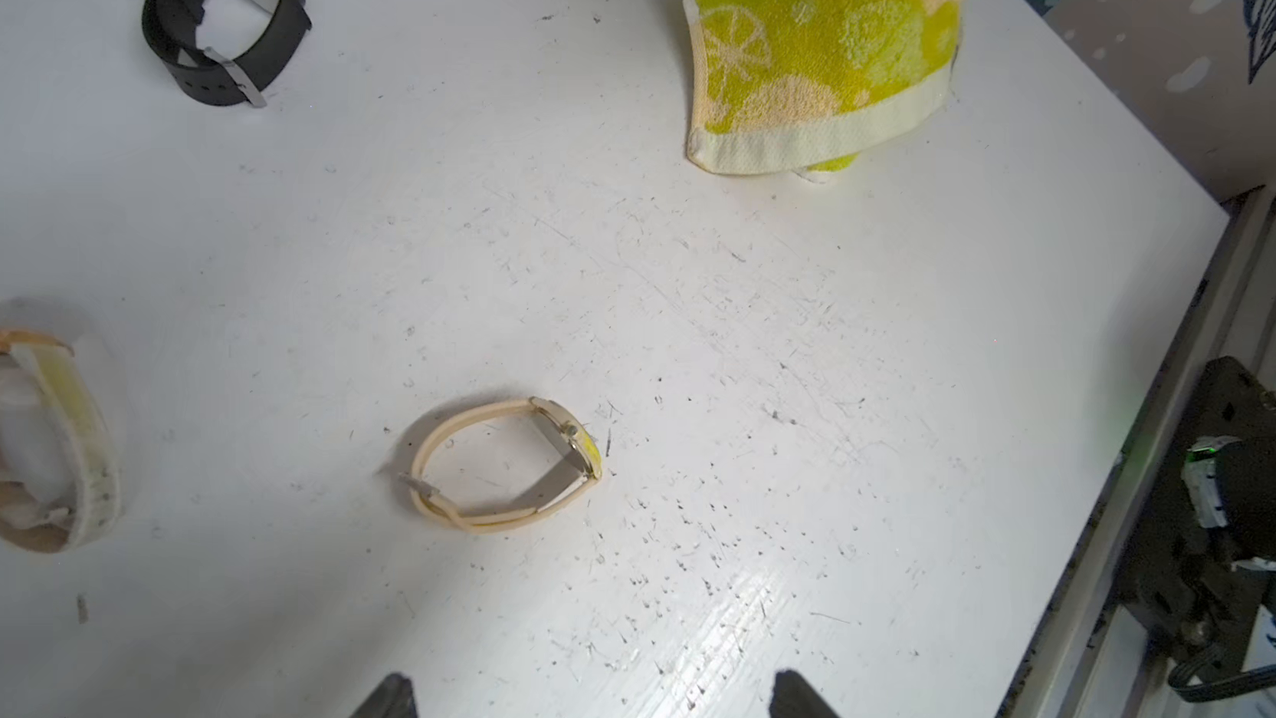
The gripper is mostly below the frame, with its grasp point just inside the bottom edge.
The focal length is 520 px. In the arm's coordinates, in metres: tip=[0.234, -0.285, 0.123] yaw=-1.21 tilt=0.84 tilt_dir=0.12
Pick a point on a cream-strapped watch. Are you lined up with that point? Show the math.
Cream-strapped watch: at (505, 463)
Spot straight below the gripper: (515, 644)
Offset right in the image ≈ -0.008 m
Offset up in the image ≈ 0.065 m
Image right, in the arm's axes = (cos(yaw), sin(yaw)) = (cos(-1.21), sin(-1.21)) = (0.353, -0.936)
Image up, in the arm's axes = (-sin(yaw), cos(yaw)) = (0.936, 0.353)
Move = offset right × image right + offset up × image up = -0.008 × (0.353, -0.936) + 0.065 × (0.936, 0.353) = (0.058, 0.030) m
New position = tip + move = (0.234, -0.285) + (0.058, 0.030) = (0.292, -0.255) m
Distance to move = √(0.058² + 0.030²) = 0.065 m
Lined up (within 0.02 m)? 0.065 ≥ 0.02, so no
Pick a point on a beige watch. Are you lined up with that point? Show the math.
Beige watch: at (17, 439)
Spot straight below the gripper: (515, 644)
Offset right in the image ≈ -0.169 m
Offset up in the image ≈ 0.062 m
Image right, in the arm's axes = (cos(yaw), sin(yaw)) = (cos(-1.21), sin(-1.21)) = (0.353, -0.936)
Image up, in the arm's axes = (-sin(yaw), cos(yaw)) = (0.936, 0.353)
Move = offset right × image right + offset up × image up = -0.169 × (0.353, -0.936) + 0.062 × (0.936, 0.353) = (-0.002, 0.180) m
New position = tip + move = (0.234, -0.285) + (-0.002, 0.180) = (0.232, -0.105) m
Distance to move = √((-0.002)² + 0.180²) = 0.180 m
Lined up (within 0.02 m)? 0.180 ≥ 0.02, so no
